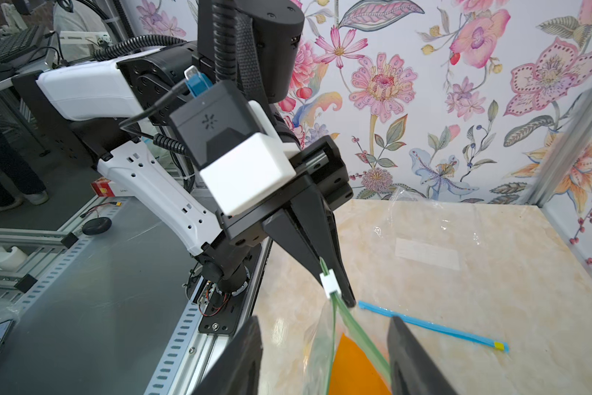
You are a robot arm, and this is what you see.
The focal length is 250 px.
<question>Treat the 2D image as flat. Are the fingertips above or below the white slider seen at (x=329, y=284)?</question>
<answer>below</answer>
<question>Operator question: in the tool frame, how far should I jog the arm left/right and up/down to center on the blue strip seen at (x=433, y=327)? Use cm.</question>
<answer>right by 19.2 and down by 31.8</answer>
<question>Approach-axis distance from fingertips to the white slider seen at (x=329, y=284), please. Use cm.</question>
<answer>5.3</answer>
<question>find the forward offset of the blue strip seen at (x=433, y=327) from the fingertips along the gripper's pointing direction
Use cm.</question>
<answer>24.1</answer>
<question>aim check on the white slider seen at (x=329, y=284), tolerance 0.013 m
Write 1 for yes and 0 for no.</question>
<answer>0</answer>
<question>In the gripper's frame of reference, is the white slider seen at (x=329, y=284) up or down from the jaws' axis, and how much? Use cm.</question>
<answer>down by 2.9</answer>
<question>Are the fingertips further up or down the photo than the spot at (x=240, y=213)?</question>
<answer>down</answer>
